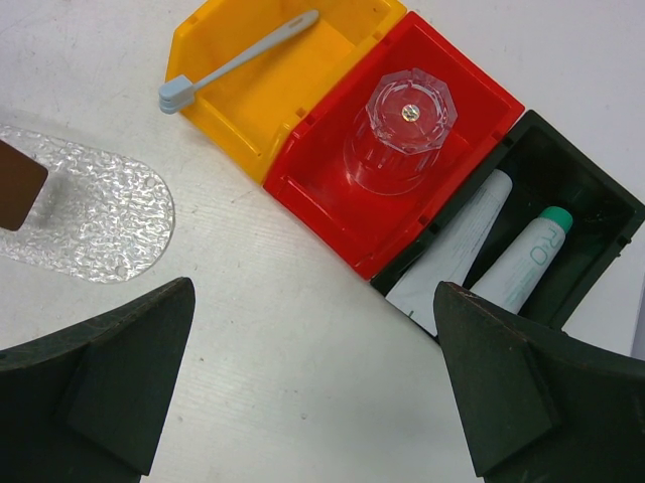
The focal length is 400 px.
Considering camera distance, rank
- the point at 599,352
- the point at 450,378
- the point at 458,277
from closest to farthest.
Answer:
the point at 599,352 → the point at 450,378 → the point at 458,277

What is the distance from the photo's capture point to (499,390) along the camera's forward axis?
9.6 centimetres

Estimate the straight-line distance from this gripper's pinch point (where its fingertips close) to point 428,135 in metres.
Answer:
0.187

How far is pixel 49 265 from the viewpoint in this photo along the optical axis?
1.163 ft

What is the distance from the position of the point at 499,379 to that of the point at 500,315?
17mm

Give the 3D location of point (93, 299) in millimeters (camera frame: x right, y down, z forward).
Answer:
(-203, 53, 352)

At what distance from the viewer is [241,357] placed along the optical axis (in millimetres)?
350

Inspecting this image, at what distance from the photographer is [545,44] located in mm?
396

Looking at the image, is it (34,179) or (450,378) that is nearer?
(450,378)

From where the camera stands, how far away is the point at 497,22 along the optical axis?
0.398 meters

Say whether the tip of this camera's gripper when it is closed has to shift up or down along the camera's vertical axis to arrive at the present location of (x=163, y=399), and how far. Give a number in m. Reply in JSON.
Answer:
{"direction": "down", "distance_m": 0.030}

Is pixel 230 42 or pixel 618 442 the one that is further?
pixel 230 42

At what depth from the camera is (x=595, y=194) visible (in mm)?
313

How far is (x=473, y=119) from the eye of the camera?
0.345m

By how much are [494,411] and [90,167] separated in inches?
15.26

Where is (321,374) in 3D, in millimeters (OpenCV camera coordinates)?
(1, 119, 350)

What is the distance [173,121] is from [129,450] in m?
0.334

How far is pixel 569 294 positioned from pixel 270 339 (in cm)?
24.1

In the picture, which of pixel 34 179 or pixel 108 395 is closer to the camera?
pixel 108 395

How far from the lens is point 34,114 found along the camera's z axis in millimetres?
371

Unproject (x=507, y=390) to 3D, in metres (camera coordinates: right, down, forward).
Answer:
(0.044, 0.035, 0.092)

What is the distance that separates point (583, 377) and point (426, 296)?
247 mm

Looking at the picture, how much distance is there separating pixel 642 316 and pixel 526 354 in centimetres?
38.7

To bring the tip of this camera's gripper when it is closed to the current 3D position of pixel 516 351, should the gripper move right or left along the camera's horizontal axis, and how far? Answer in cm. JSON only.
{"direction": "right", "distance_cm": 4.7}

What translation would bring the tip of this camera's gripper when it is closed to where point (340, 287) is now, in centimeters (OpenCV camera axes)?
(2.1, 2.4, 21.1)

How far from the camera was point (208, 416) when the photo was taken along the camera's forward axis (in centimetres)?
34.3

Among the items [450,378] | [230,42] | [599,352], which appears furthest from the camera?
[230,42]
